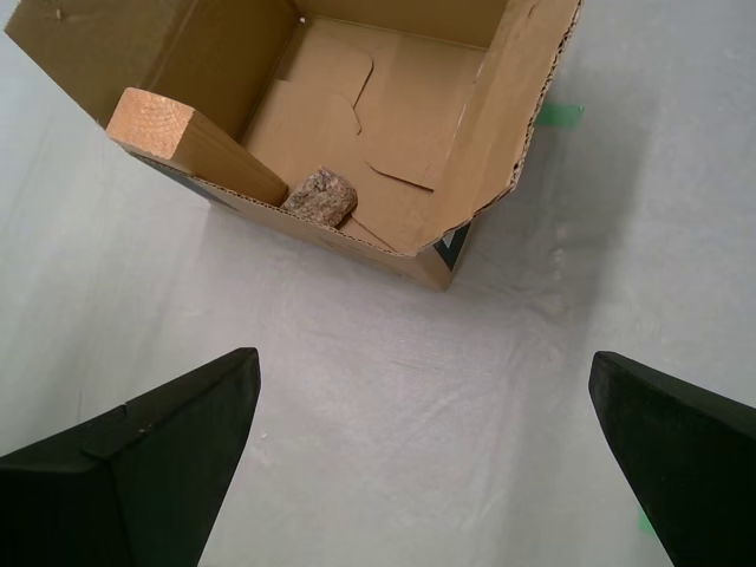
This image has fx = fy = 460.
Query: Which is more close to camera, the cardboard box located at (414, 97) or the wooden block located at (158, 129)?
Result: wooden block
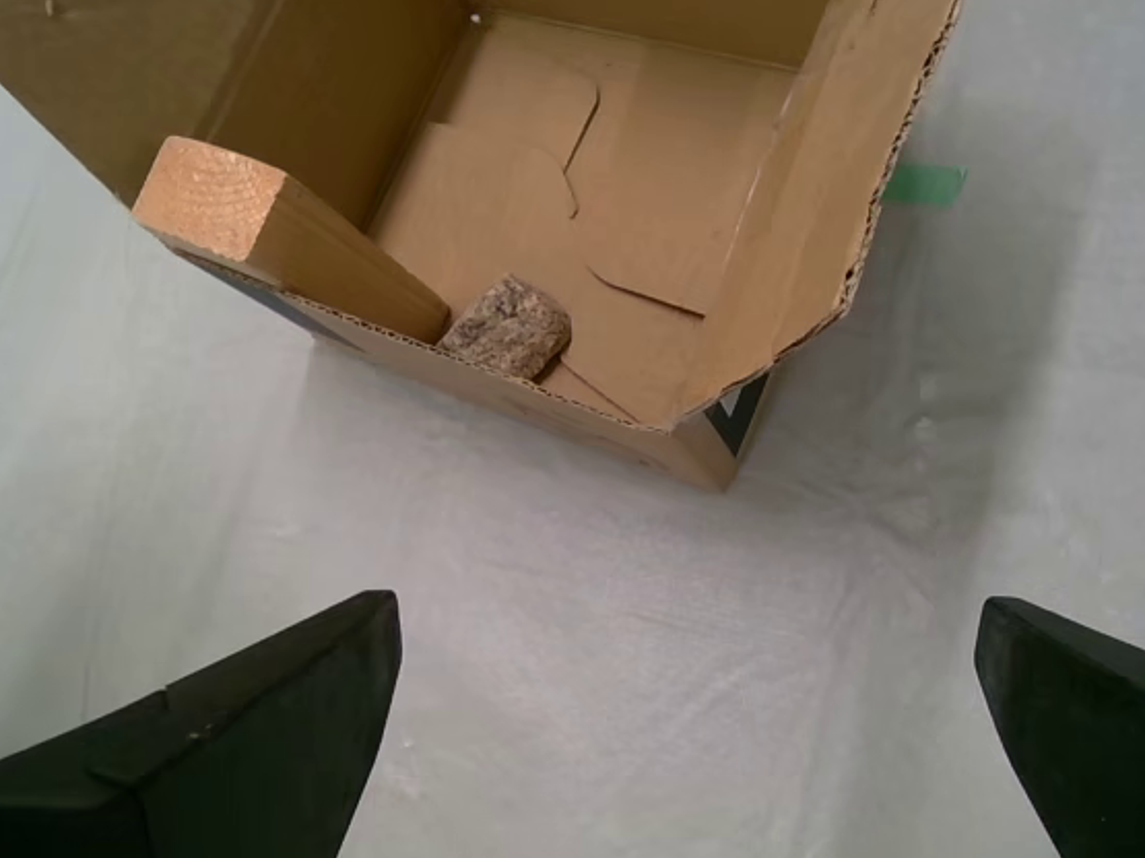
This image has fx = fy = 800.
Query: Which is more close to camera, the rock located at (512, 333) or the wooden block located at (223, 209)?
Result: wooden block
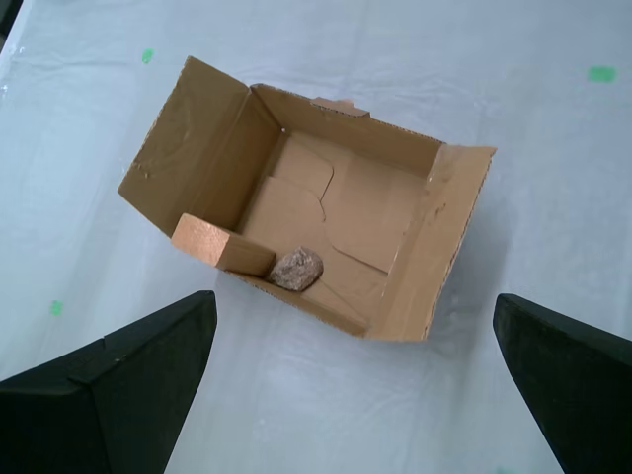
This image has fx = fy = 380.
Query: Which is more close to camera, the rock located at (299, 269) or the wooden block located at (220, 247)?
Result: wooden block
